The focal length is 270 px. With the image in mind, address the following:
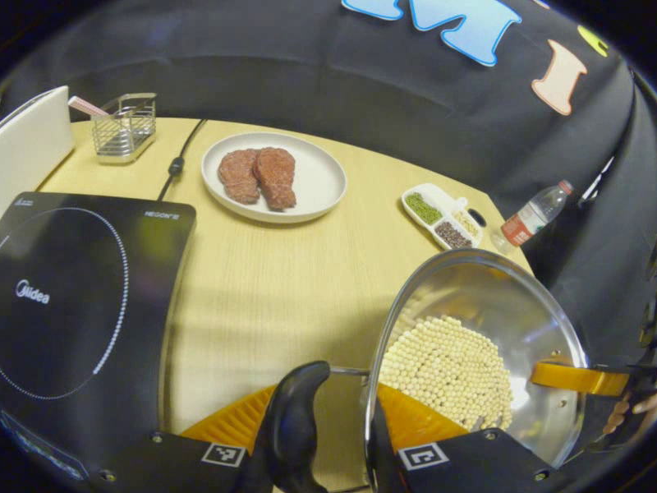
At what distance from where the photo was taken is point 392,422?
8.3cm

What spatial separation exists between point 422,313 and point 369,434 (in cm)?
14.6

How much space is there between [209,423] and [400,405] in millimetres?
84

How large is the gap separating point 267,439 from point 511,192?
0.87 m

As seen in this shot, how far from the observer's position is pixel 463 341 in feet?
0.70

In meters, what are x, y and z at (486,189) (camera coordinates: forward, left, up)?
(0.657, -0.463, 0.198)

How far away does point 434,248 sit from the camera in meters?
0.38

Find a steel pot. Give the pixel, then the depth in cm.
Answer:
(507, 298), 21.7 cm

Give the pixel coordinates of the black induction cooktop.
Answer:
(72, 306)

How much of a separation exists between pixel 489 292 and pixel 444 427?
18.7 cm

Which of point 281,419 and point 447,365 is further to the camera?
point 447,365

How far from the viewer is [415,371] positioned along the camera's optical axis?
0.587ft

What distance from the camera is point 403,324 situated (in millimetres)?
193

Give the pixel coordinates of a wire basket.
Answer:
[126, 129]

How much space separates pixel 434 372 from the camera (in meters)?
0.18

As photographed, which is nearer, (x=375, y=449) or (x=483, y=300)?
(x=375, y=449)

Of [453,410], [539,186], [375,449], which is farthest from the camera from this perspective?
[539,186]

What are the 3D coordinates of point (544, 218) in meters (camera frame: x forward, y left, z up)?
(0.384, -0.422, 0.070)

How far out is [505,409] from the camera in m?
0.17

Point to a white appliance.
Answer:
(17,153)

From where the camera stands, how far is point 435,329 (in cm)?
21.1
